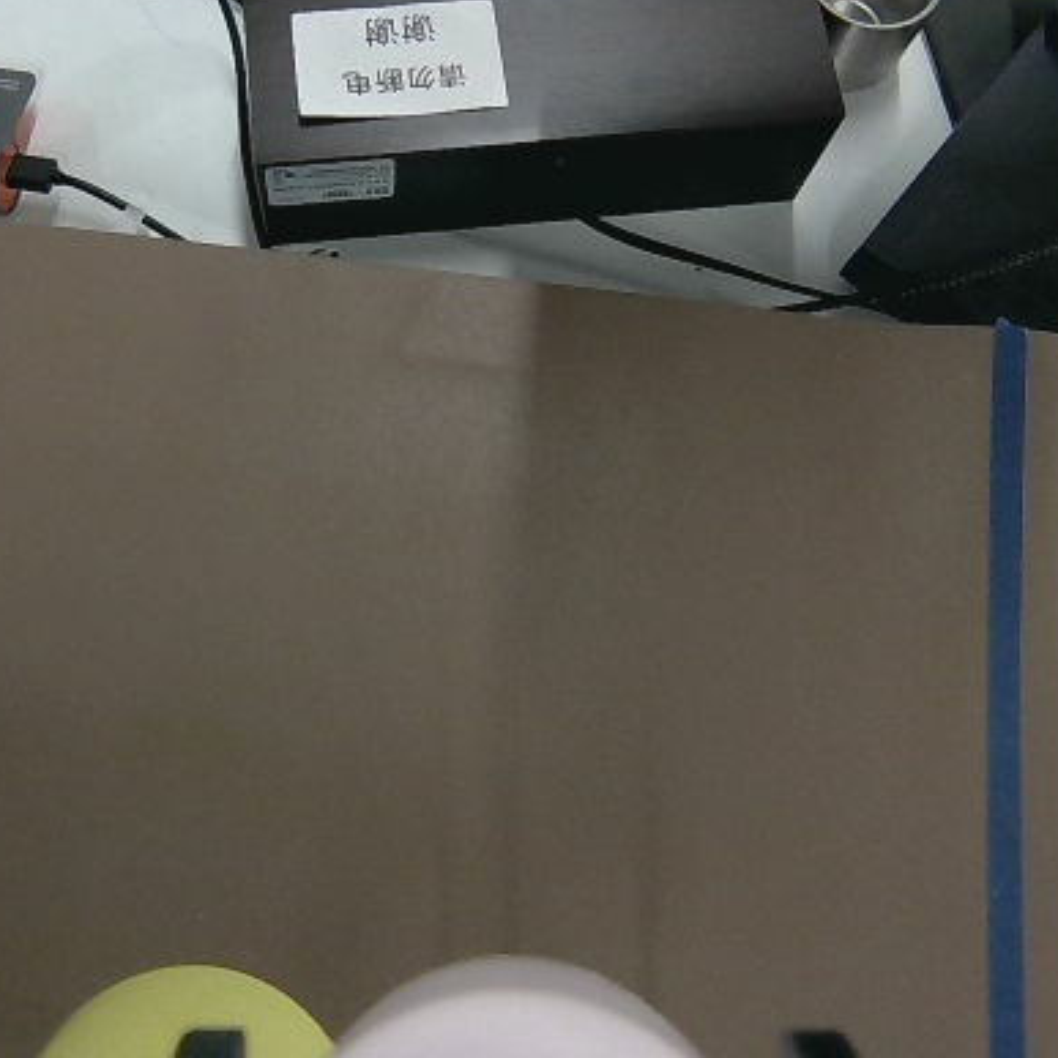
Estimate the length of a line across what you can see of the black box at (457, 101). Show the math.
Physical span: about 22.3 cm
Opposite edges: (253, 117), (831, 74)
Span in pixels = sqrt((831 - 253)^2 + (117 - 74)^2) = 580 px
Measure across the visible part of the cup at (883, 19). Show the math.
Physical span: about 4.5 cm
Opposite edges: (828, 34), (934, 7)
Span in pixels = sqrt((934 - 828)^2 + (34 - 7)^2) = 109 px
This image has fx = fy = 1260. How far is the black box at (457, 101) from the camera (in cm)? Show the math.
Depth = focal length * physical span / span in pixels = 1260 * 22.3 / 580 = 48.4 cm
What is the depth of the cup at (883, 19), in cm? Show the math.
Depth = focal length * physical span / span in pixels = 1260 * 4.5 / 109 = 52.0 cm
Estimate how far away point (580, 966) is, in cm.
35.2
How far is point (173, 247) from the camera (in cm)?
42.3
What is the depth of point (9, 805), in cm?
36.5
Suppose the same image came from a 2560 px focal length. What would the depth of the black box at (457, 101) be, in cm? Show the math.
Depth = focal length * physical span / span in pixels = 2560 * 22.3 / 580 = 98.4 cm
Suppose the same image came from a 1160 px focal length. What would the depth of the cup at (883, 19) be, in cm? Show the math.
Depth = focal length * physical span / span in pixels = 1160 * 4.5 / 109 = 47.9 cm
